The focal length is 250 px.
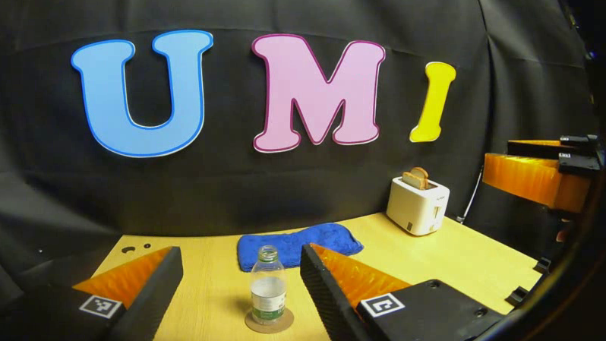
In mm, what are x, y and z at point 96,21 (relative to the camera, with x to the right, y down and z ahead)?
(-433, -367, 285)

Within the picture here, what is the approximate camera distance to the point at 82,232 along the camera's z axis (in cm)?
49.9

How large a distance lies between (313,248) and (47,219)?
84.3 centimetres

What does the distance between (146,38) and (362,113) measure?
559 mm

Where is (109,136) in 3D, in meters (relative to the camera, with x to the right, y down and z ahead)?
(-0.418, -0.074, 0.404)

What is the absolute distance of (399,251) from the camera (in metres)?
0.65

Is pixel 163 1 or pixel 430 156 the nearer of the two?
pixel 163 1

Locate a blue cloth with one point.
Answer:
(298, 244)

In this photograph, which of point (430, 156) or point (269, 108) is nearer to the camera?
point (269, 108)

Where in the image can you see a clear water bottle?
[267, 285]

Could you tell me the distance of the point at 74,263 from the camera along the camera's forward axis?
0.48 meters

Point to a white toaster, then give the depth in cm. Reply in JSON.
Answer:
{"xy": [418, 203], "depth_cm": 69.1}

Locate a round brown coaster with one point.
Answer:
[272,329]

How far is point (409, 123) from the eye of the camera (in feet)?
2.25

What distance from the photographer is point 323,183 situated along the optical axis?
0.68m

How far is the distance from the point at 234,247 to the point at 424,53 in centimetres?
88.0

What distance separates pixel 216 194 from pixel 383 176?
50.7cm

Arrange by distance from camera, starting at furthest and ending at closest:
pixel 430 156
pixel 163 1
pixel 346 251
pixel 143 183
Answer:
1. pixel 430 156
2. pixel 346 251
3. pixel 143 183
4. pixel 163 1

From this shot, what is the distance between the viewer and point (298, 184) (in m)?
0.65

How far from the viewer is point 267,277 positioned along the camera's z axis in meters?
0.34

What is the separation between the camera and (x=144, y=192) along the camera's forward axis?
0.52 meters
